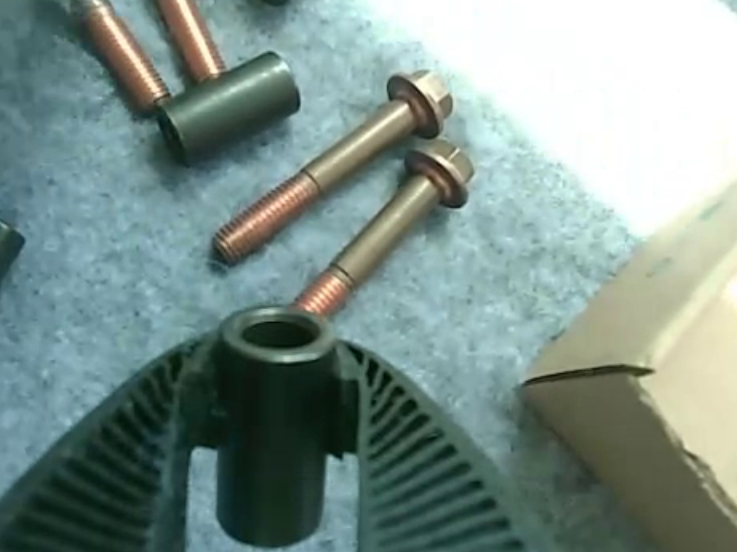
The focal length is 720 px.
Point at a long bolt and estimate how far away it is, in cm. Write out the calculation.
Pixel: (419, 104)
Edge pixels: (238, 261), (442, 82)
Size in pixels = √((442 - 238)² + (261 - 82)²) = 271 px
Real size ≈ 7.2 cm
Depth = focal length · real size / size in pixels = 720 · 7.2 / 271 = 19.1 cm
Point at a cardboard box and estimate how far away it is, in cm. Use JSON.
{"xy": [712, 476], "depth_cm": 13.7}
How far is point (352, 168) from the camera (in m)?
0.189
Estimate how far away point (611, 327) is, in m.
0.166
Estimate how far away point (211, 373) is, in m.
0.114
